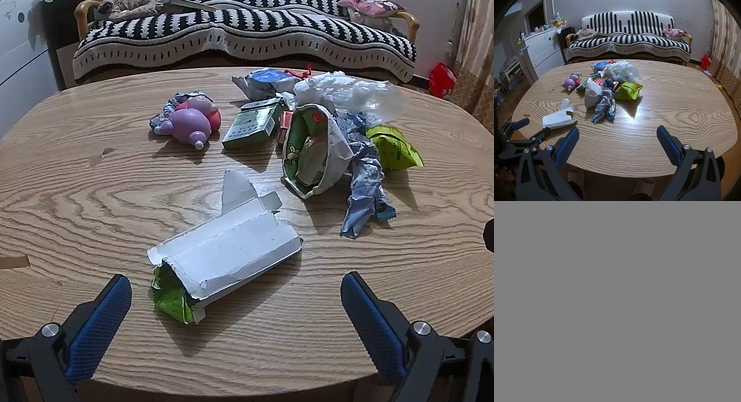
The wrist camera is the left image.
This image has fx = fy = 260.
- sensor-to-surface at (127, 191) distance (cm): 24.6
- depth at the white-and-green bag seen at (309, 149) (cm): 23.1
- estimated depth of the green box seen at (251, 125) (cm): 29.2
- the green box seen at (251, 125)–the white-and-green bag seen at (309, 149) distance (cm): 9.1
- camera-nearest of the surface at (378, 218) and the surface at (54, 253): surface at (54, 253)
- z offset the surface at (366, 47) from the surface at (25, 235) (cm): 73.5
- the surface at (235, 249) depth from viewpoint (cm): 17.1
